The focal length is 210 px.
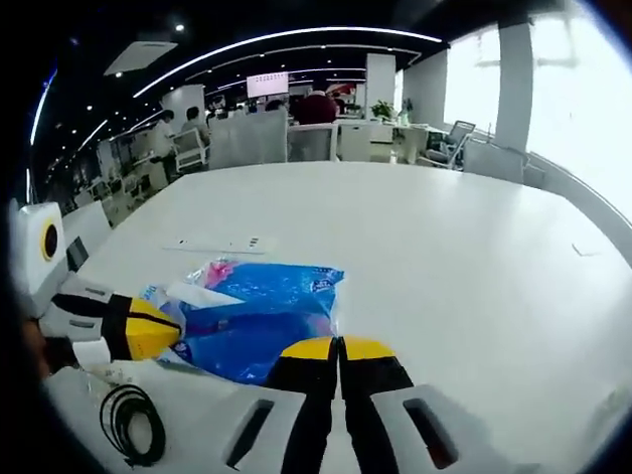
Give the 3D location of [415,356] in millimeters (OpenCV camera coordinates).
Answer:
(115, 143, 203)

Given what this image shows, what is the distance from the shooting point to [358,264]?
346 millimetres

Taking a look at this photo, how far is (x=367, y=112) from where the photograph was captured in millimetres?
4311

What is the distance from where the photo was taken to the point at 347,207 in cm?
51.6

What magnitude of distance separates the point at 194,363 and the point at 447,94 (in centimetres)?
415.4

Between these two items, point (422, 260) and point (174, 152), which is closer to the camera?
point (422, 260)

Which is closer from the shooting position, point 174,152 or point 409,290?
point 409,290

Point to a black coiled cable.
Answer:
(129, 424)

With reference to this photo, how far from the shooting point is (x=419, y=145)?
8.649 ft

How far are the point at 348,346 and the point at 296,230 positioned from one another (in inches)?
14.02

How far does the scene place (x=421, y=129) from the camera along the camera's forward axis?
2.437m

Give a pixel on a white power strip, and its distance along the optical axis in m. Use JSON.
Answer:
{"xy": [219, 244], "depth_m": 0.420}

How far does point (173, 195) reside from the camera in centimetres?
74.1

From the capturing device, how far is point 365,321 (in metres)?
0.255

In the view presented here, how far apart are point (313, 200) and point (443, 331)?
0.438 metres

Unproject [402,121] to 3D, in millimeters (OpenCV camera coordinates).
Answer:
(1331, -1859, 2817)

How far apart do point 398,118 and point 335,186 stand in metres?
3.097

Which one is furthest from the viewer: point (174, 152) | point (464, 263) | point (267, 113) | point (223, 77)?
point (223, 77)

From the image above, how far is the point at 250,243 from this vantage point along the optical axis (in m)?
0.417
